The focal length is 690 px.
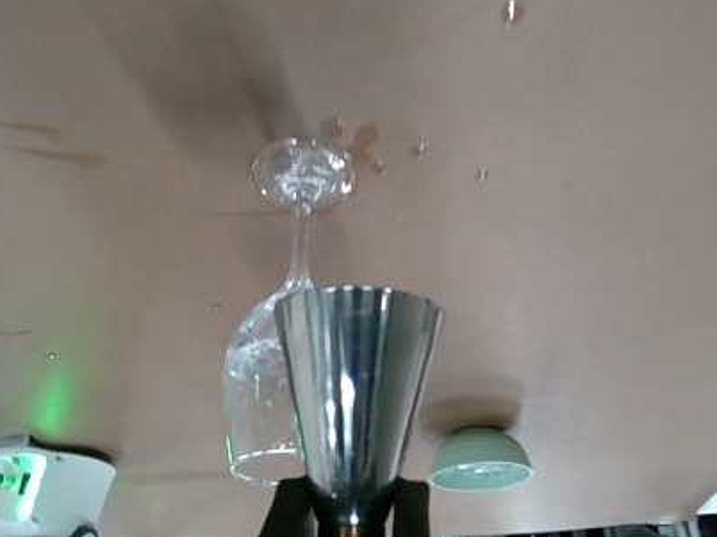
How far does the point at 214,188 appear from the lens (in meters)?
0.47

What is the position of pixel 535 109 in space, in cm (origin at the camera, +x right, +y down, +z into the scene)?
(10.7, -9.5, 41.1)

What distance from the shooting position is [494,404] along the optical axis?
32.25 inches

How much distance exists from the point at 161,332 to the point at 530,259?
340 mm

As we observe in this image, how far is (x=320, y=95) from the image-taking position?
1.319ft

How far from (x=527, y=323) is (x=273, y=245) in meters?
0.26

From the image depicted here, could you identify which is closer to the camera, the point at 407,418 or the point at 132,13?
the point at 407,418

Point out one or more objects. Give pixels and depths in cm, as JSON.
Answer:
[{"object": "cup", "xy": [355, 386], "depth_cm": 14.2}]

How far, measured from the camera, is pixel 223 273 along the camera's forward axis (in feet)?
1.85

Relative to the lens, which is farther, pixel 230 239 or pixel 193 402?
pixel 193 402

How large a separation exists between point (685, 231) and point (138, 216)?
409 mm

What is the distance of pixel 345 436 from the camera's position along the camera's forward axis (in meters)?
0.14

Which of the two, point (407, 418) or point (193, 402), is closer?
point (407, 418)

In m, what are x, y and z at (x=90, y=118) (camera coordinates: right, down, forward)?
(-0.157, -0.088, 0.414)

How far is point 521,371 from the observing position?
74.3 cm

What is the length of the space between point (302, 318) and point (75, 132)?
33.0 centimetres

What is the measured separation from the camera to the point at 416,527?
137mm

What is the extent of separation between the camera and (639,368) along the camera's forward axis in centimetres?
74.1
